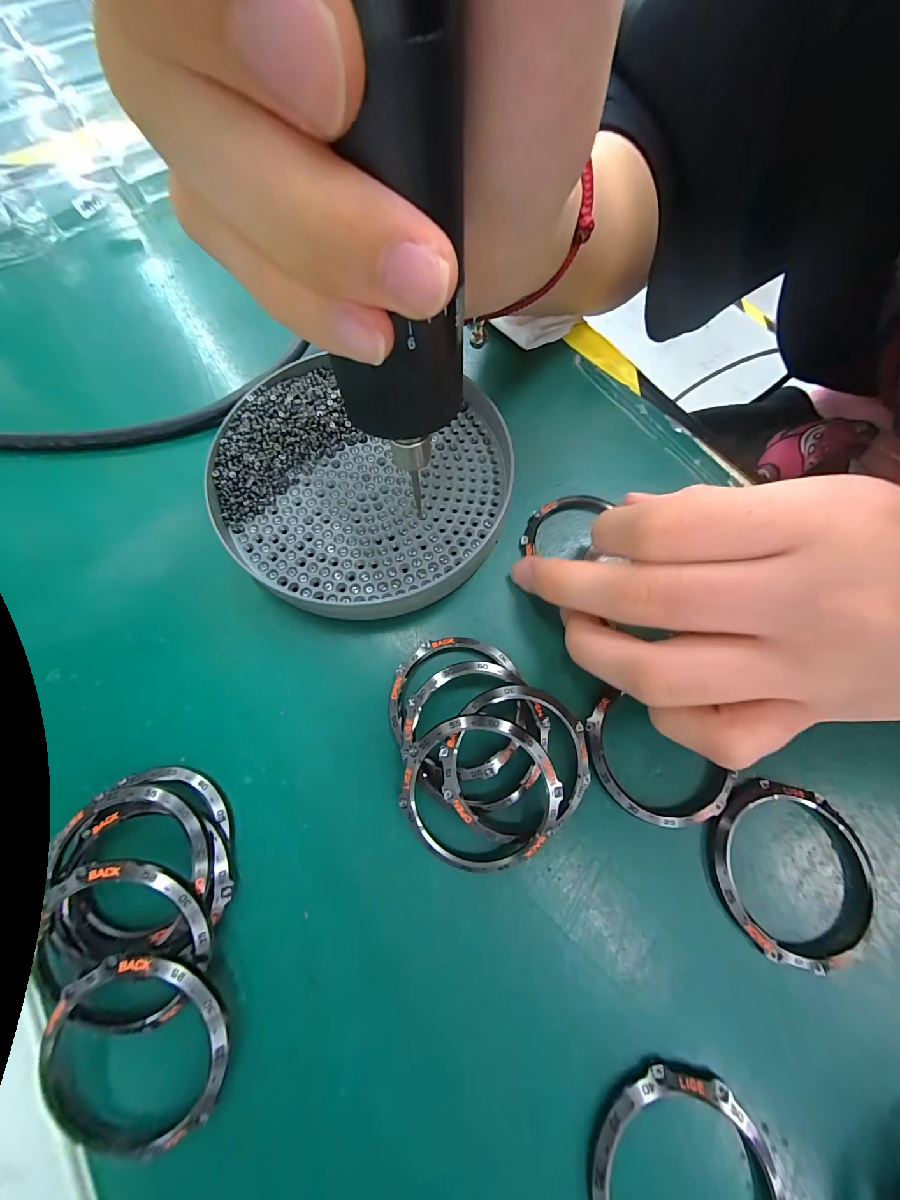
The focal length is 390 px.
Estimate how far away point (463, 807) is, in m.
0.117
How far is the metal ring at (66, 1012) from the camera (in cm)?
10.2
